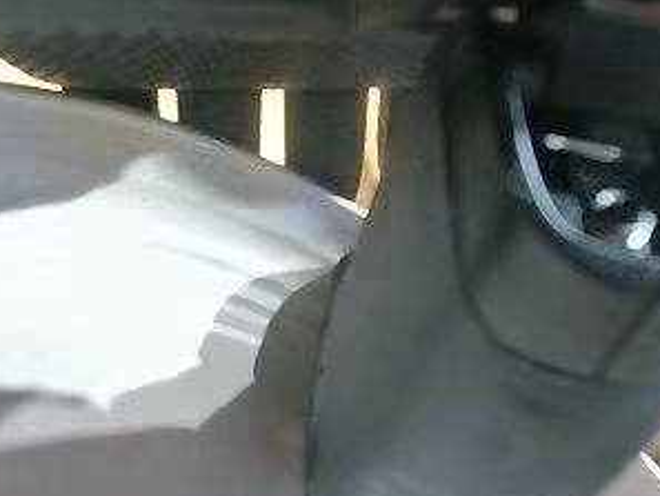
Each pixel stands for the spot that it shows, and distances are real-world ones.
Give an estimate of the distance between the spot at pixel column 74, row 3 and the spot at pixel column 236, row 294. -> ~5cm
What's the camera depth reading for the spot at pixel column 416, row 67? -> ~6cm
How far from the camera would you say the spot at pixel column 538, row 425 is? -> ~5cm
